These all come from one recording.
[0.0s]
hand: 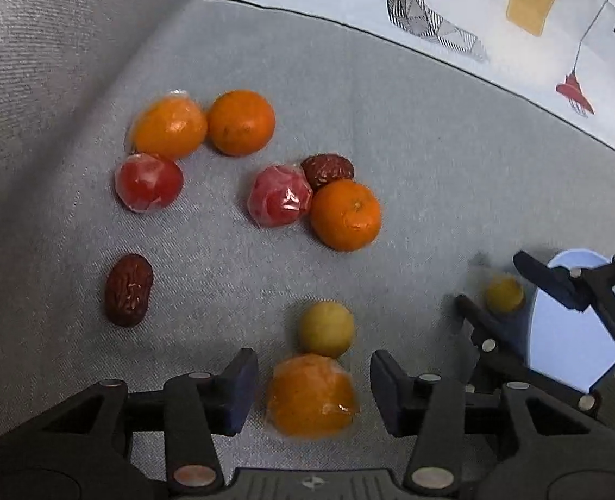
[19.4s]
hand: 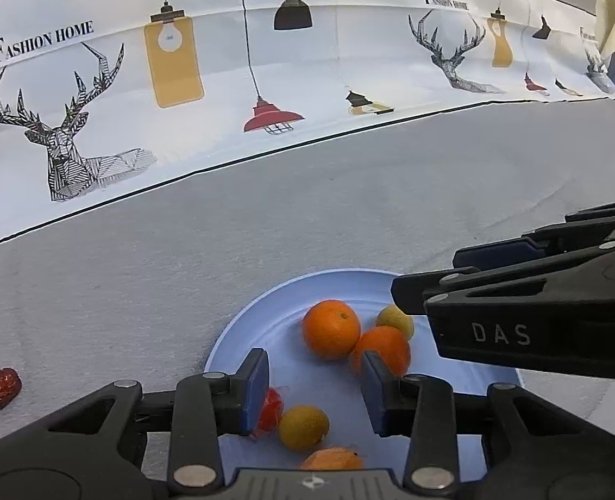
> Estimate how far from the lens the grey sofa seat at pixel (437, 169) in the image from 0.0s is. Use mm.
roughly 275 millimetres
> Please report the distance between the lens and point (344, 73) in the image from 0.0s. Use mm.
roughly 289 millimetres
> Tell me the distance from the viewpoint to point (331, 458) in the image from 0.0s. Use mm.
roughly 179 millimetres
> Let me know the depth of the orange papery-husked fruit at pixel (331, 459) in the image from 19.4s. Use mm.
roughly 180 millimetres
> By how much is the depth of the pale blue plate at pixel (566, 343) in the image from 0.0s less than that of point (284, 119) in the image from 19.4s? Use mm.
241 millimetres
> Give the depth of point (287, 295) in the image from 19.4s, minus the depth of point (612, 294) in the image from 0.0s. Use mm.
139 millimetres
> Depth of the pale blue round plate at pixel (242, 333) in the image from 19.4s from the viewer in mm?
roughly 249 millimetres
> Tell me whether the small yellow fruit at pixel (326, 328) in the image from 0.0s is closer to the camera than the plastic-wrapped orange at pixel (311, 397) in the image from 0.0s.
no
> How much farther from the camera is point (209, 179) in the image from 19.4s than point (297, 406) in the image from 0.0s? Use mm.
246 millimetres
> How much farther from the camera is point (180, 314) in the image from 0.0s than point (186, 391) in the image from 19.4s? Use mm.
97 millimetres
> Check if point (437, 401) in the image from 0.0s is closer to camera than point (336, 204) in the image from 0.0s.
yes
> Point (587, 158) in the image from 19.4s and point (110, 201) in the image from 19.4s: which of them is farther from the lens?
point (587, 158) in the image from 19.4s
